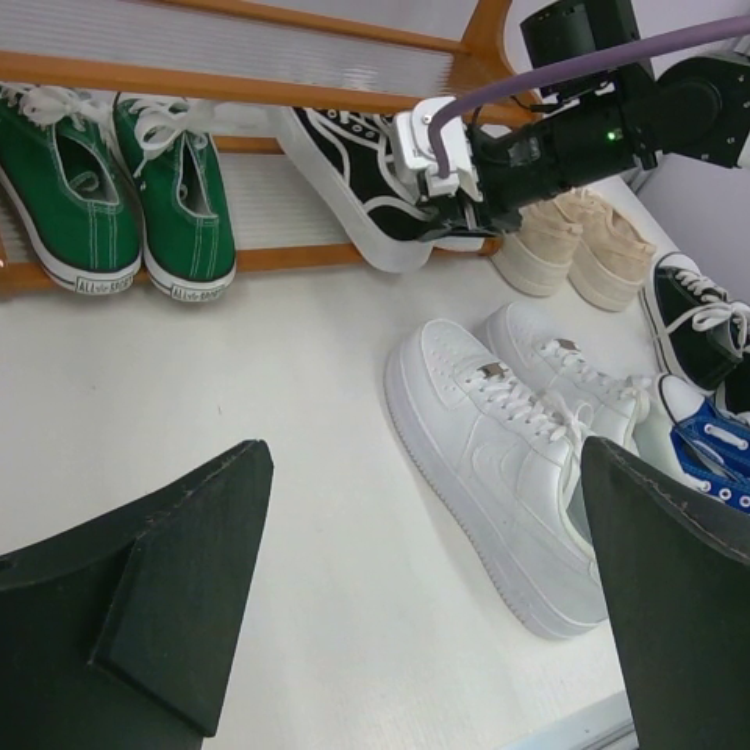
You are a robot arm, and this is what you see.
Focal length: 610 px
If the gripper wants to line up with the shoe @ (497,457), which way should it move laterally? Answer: right
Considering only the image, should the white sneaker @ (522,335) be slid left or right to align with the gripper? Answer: left
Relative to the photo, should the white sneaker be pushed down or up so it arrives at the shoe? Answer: down
